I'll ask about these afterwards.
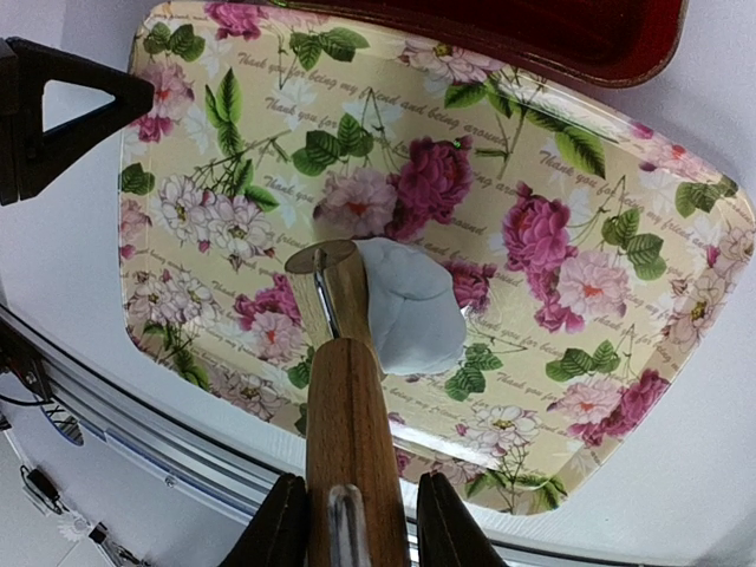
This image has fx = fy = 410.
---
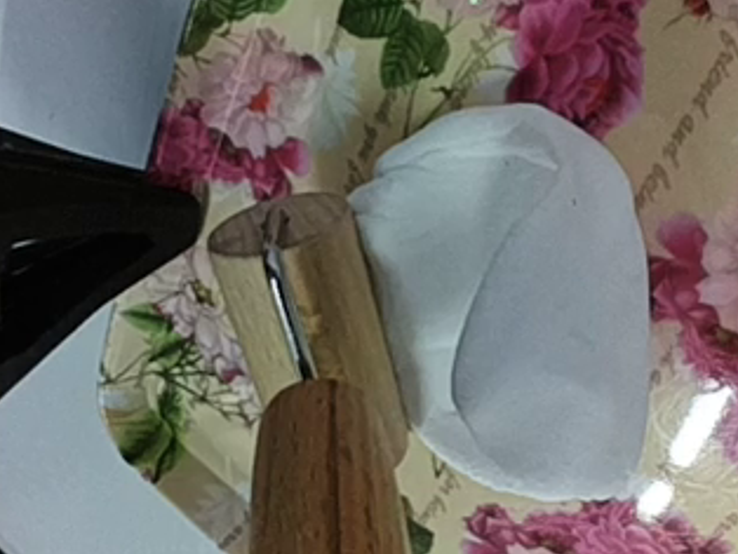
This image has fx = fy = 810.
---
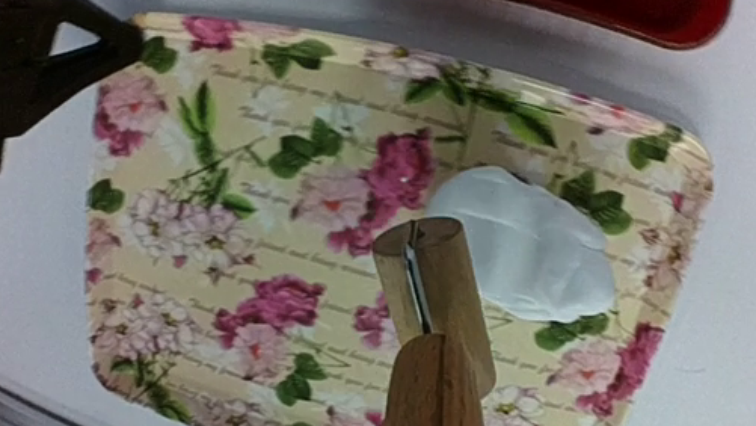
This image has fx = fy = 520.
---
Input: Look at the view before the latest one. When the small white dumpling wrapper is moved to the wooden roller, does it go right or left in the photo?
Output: Left
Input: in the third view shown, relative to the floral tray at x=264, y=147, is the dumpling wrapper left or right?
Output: Right
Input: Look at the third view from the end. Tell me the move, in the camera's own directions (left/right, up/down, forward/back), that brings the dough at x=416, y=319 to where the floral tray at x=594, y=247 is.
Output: 2.6in to the right, then 1.0in up, then 0.2in back
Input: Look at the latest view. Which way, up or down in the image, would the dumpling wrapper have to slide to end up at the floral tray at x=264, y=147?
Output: Up
